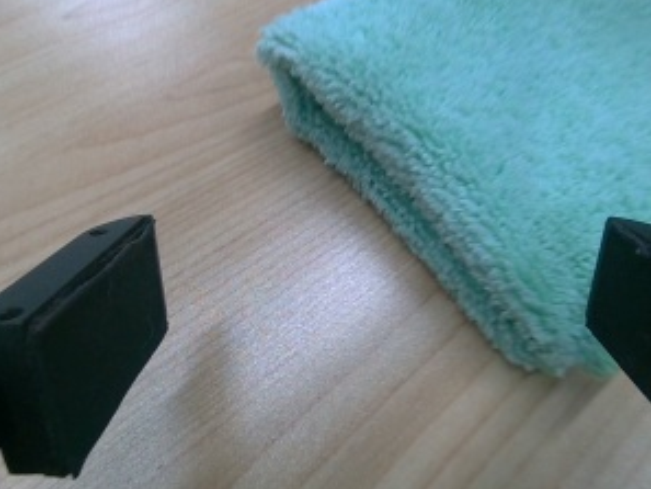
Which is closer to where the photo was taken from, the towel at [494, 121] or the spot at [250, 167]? towel at [494, 121]
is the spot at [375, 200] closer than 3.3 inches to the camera no
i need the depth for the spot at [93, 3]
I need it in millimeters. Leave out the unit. 177
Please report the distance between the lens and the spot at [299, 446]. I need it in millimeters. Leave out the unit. 112
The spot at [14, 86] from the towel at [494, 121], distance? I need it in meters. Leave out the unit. 0.151
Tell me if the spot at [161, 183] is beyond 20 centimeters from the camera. no
